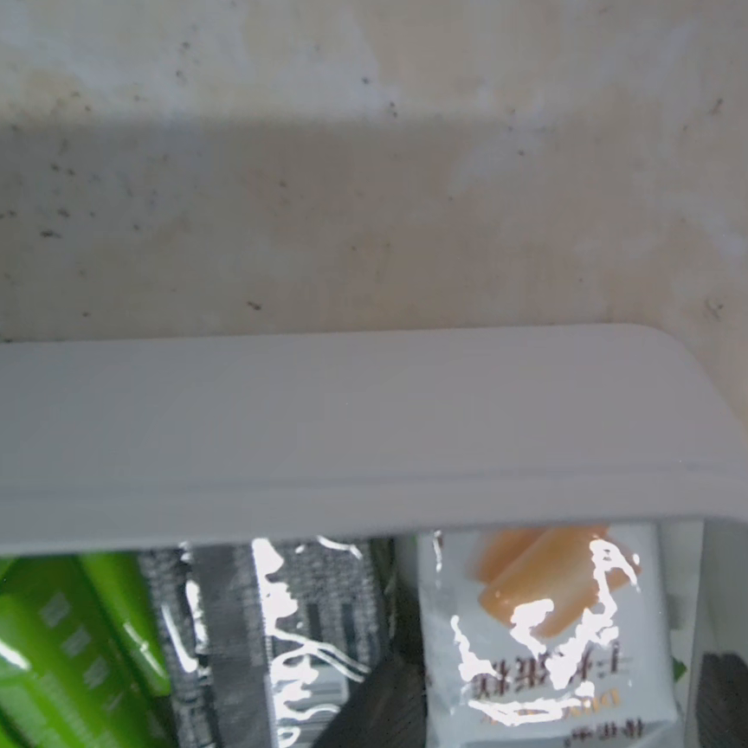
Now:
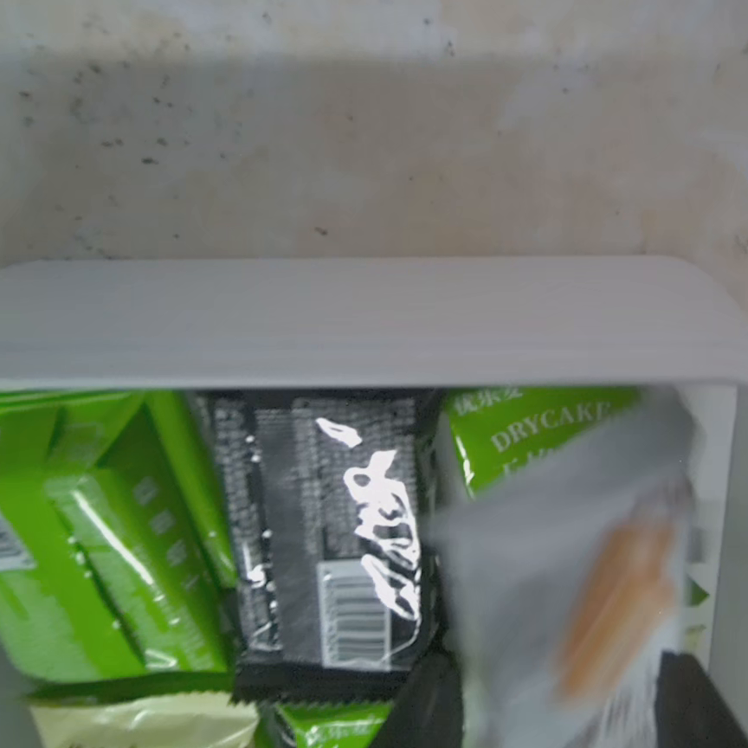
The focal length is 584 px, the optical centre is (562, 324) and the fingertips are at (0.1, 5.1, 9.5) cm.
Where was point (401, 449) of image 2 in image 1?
[357, 553]
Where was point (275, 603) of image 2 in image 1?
[219, 722]
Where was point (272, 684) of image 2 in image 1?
out of view
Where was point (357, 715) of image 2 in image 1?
out of view
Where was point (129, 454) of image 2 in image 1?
[33, 573]
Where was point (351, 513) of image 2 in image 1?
[303, 623]
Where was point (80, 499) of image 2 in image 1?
out of view
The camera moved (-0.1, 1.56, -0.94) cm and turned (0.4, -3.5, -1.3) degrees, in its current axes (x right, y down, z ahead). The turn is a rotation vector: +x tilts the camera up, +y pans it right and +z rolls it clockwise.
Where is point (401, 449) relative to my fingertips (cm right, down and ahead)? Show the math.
Same point in image 1: (357, 553)
Lens distortion: small
With the camera's turn undone = (357, 553) rotated by (-0.4, 3.5, 1.3) degrees = (391, 549)
Parallax in y = 549 - 449 = 100 px
Pixels from centre = 549 - 324 = 225 px
Depth = (focal length * move down - pixels from centre * move ahead) / parallax = (584 * 1.56 - 225 * (-0.94)) / 100 = (911.04 - (-211.5)) / 100 = 1122.54 / 100 = 11.2 cm
Right of the camera: about -3.1 cm
Down from the camera: about 2.2 cm
Offset = (right, down, depth) - fingertips = (-3.1, 2.2, 11.2) - (0.1, 5.1, 9.5) = (-3.2, -2.9, 1.7) cm
Would the fingertips close on that exact spot? no
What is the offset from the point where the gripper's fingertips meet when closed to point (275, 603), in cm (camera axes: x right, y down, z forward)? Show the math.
Same point in image 1: (219, 722)
Lens distortion: small
With the camera's turn undone = (219, 722) rotated by (-0.4, 3.5, 1.3) degrees = (255, 707)
Parallax in y = 707 - 603 = 104 px
Pixels from centre = 707 - 324 = 383 px
Depth = (focal length * move down - pixels from centre * move ahead) / parallax = (584 * 1.56 - 383 * (-0.94)) / 104 = (911.04 - (-360.02)) / 104 = 1271.06 / 104 = 12.2 cm
Right of the camera: about -6.0 cm
Down from the camera: about 5.4 cm
Offset = (right, down, depth) - fingertips = (-6.0, 5.4, 12.2) - (0.1, 5.1, 9.5) = (-6.1, 0.3, 2.7) cm
Would the fingertips close on that exact spot? no
